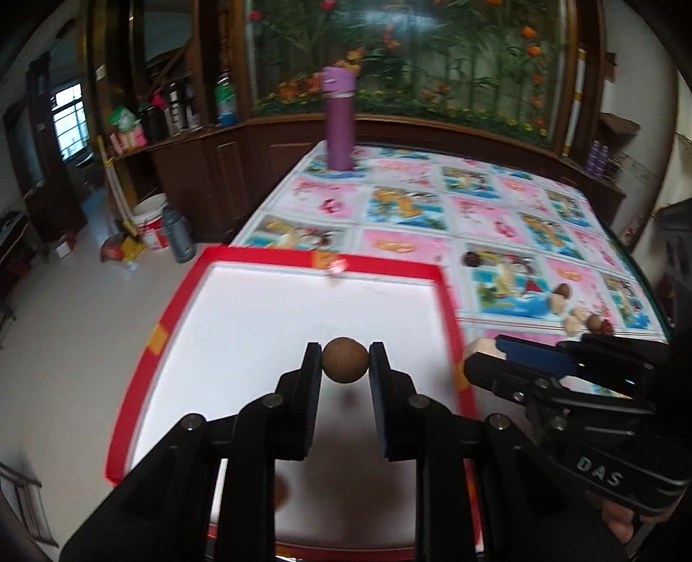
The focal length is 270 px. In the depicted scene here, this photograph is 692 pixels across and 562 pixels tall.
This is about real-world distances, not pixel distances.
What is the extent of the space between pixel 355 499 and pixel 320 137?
138.3cm

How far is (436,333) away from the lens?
0.237 meters

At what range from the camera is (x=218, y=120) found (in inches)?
45.48

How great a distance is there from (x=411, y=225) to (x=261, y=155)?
123.8cm

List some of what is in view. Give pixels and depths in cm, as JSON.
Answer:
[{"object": "small round brown fruit", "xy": [344, 359], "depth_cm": 10.8}, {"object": "red-rimmed tray", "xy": [447, 298], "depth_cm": 23.9}]

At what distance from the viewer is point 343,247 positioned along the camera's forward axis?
33.2cm

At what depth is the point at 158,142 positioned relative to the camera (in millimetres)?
1101

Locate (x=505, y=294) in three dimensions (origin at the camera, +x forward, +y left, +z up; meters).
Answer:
(0.275, -0.194, -0.011)

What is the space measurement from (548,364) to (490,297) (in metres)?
0.174

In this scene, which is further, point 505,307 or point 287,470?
point 505,307

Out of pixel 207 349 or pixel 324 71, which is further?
pixel 324 71

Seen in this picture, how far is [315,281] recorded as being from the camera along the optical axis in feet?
0.911

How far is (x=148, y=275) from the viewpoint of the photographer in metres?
1.364

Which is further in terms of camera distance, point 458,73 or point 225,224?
point 225,224

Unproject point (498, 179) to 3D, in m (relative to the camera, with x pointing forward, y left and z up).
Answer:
(0.511, -0.364, 0.247)

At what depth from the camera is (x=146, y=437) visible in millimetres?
143

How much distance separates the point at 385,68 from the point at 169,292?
5.380ft

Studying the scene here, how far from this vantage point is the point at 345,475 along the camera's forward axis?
146 mm
